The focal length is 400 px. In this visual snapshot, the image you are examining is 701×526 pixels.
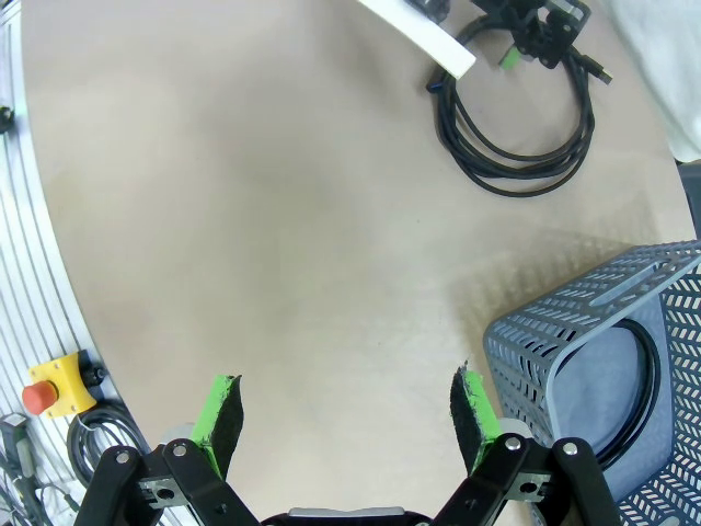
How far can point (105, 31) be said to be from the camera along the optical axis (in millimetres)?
280

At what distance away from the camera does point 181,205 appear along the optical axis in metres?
0.29

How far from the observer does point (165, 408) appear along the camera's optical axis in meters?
0.30

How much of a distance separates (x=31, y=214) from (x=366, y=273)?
486 millimetres

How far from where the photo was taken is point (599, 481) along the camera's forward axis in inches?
2.74

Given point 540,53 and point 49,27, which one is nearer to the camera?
point 540,53

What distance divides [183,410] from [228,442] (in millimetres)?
231

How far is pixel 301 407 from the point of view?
1.009ft

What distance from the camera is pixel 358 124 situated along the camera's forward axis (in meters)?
0.30

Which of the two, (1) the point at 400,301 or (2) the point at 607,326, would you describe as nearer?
(2) the point at 607,326

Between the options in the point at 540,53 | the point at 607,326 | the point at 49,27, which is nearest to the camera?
the point at 607,326

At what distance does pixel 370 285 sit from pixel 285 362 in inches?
3.57

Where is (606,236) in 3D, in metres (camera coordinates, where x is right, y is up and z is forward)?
(0.236, 0.032, 0.312)

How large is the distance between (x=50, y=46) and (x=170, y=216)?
25.4 centimetres

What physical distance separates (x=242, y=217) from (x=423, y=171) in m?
0.14

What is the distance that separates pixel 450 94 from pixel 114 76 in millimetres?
295

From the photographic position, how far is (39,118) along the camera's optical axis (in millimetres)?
281

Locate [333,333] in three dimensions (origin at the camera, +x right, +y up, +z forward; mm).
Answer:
(-13, -49, 305)

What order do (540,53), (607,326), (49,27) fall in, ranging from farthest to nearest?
(49,27) > (540,53) > (607,326)

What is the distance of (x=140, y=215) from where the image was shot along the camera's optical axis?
0.29 meters

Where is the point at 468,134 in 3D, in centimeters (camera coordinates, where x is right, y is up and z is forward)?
(9.6, 11.1, 30.0)

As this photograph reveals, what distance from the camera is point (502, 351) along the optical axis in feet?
0.86
